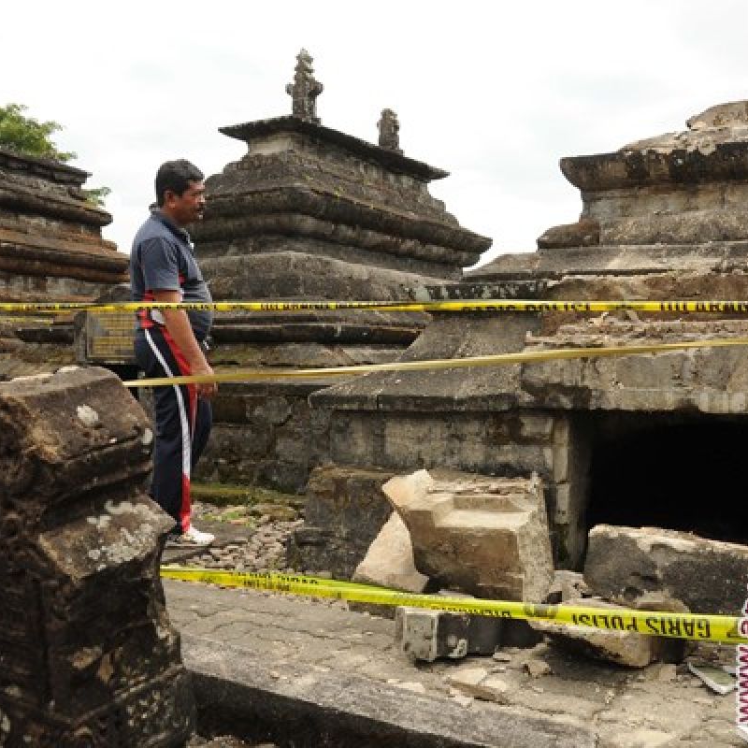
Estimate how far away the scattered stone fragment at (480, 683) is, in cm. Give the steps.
Edges: (450, 674), (510, 700)
Physical size ≈ 22.3 cm
Size in pixels = √((510 − 450)² + (700 − 674)²) = 65 px
Focal length ≈ 850 px
Depth = focal length × physical size ÷ size in pixels = 850 × 22.3 ÷ 65 = 291.6 cm
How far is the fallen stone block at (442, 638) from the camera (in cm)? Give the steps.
Edges: (396, 633), (500, 644)
Physical size ≈ 38.5 cm
Size in pixels = √((500 − 396)² + (644 − 633)²) = 105 px
Depth = focal length × physical size ÷ size in pixels = 850 × 38.5 ÷ 105 = 311.7 cm
